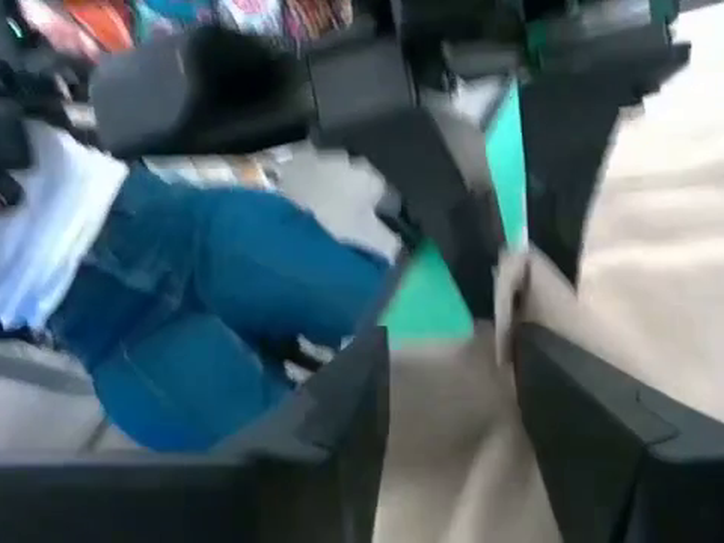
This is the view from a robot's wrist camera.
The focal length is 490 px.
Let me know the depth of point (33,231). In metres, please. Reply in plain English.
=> The camera is separated from point (33,231) by 0.658 metres.
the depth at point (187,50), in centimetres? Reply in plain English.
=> Point (187,50) lies at roughly 10.9 centimetres from the camera.
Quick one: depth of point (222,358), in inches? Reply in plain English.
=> In this image, the depth of point (222,358) is roughly 26.7 inches.
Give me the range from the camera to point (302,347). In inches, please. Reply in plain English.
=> The distance between the lens and point (302,347) is 28.2 inches.
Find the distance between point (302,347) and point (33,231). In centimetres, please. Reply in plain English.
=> The 3D distance between point (302,347) and point (33,231) comes to 38.1 centimetres.
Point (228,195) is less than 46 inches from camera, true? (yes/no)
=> Yes.
